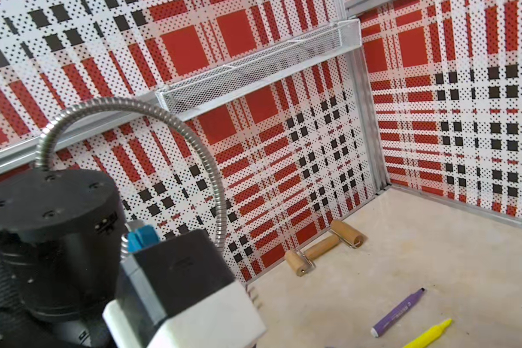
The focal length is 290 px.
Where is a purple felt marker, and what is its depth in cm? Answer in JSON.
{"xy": [409, 301], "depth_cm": 49.4}
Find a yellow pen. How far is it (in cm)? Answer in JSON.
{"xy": [415, 346], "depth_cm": 42.8}
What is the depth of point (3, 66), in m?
0.447
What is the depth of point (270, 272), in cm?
69.8
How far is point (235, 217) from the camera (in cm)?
71.1
